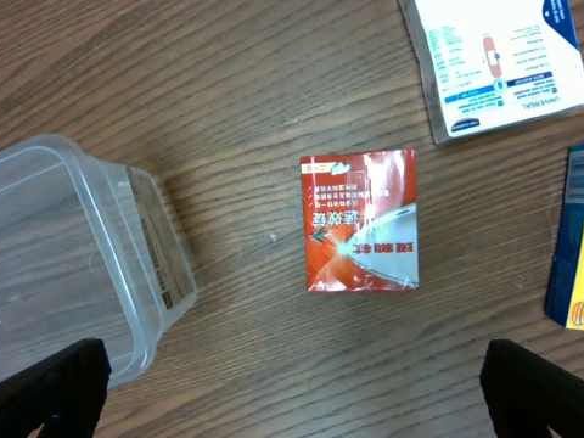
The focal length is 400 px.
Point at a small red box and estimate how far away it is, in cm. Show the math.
Pixel: (359, 186)
Endpoints: (357, 153), (364, 289)
Size in pixels = sqrt((364 - 357)^2 + (289 - 153)^2) = 136 px
Actual size ≈ 8.5 cm
Distance from the camera = focal length * actual size / size in pixels = 400 * 8.5 / 136 = 25.0 cm
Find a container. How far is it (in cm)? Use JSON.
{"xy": [48, 265], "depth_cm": 31.2}
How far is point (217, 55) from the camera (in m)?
0.281
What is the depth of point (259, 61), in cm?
27.7
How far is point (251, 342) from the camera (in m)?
0.293
